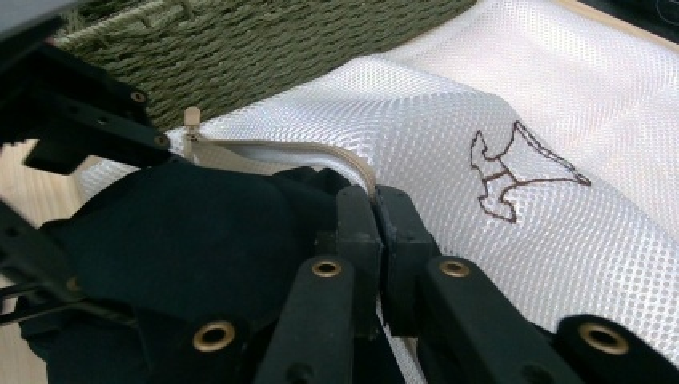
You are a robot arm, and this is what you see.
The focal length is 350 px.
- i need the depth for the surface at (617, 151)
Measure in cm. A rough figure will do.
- 26 cm
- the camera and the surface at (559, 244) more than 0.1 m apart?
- yep
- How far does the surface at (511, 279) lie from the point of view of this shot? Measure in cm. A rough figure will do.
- 20 cm
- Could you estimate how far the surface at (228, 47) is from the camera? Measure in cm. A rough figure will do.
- 25 cm
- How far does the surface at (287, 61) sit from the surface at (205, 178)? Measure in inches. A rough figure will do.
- 7 in
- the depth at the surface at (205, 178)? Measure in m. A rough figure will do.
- 0.15 m
